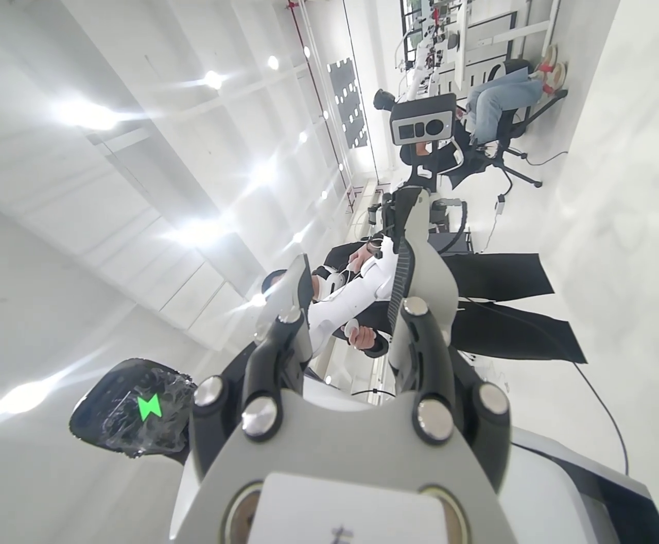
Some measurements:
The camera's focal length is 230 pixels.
Operator: The point at x=354, y=147 to the point at x=591, y=151, how far, in centimetres? A rough figure will do. Write numbers in words.
Robot: six hundred seventy-seven centimetres
Operator: Which of the point at x=221, y=37 or the point at x=457, y=64 is the shorter distance from the camera?
Robot: the point at x=457, y=64
Operator: need distance the point at x=152, y=166 to the point at x=221, y=37
Report lengths in centimetres. A rough figure will do. Write numbers in words.
Robot: two hundred forty-three centimetres
Operator: Let me know the depth of the point at x=152, y=166. Report lengths in centimetres. A rough figure will do. Write numbers in words.
Robot: three hundred ten centimetres
Operator: Which is farther away in this picture, the point at x=168, y=474 or the point at x=591, y=151?
Robot: the point at x=168, y=474
Operator: Answer this for the image: the point at x=354, y=147 closer to the camera than the point at x=259, y=15? True or false?
Robot: false
